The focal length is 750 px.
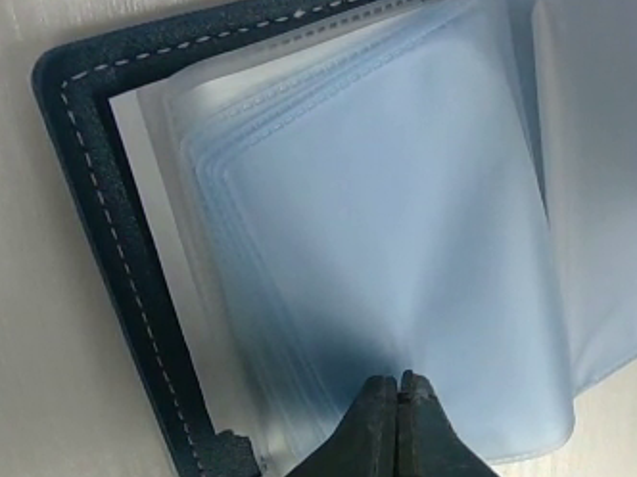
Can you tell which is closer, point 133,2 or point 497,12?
point 133,2

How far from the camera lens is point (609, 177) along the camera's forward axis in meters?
0.16

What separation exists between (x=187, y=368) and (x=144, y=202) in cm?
2.9

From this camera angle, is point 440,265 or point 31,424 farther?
point 440,265

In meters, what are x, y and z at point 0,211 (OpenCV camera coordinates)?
(-0.044, -0.003, 0.109)

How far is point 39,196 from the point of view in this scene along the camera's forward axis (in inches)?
4.35

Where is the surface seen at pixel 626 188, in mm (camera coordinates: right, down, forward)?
(71, -12, 167)

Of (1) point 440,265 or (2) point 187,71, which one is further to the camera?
(1) point 440,265

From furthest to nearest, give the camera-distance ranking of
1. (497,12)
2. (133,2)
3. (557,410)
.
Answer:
1. (557,410)
2. (497,12)
3. (133,2)

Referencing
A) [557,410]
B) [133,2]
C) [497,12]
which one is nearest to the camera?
[133,2]

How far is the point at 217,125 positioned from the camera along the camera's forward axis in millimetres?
118

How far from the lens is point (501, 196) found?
0.477 feet

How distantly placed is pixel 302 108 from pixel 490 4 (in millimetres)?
40

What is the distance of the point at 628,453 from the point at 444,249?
0.11m

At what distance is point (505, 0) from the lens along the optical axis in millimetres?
136

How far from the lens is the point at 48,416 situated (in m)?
0.12

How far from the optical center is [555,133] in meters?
0.15

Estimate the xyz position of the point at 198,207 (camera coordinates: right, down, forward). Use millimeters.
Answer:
(-19, -5, 121)

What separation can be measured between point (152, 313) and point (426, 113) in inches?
2.30

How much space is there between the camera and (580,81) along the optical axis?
15.1 centimetres

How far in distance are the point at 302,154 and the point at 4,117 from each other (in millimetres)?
44

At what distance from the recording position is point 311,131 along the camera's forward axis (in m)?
0.12

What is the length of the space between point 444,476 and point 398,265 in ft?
0.18
